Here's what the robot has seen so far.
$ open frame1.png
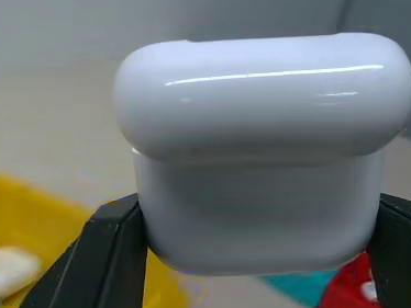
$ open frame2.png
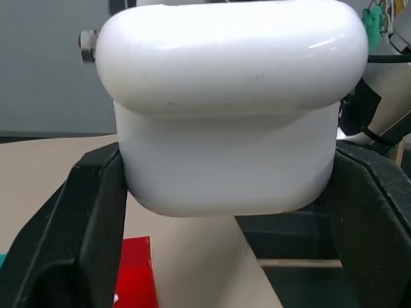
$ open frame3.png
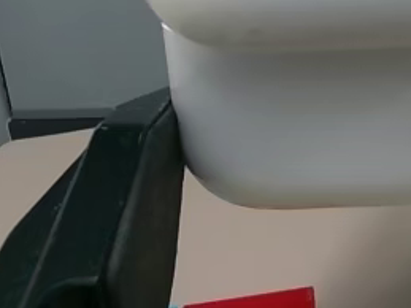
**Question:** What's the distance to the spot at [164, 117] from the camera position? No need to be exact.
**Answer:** Depth: 9 cm.

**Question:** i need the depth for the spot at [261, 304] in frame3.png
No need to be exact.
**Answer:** Estimated at 35 cm.

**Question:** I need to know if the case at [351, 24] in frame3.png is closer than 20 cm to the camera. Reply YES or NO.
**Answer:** YES

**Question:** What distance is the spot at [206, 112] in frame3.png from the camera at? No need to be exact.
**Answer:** 9 cm.

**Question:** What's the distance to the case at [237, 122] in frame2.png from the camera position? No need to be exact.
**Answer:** I'd estimate 8 cm.

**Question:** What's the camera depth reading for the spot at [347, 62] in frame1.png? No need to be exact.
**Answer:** Maybe 7 cm.

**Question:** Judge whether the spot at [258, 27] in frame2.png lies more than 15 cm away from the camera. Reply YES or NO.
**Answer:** NO

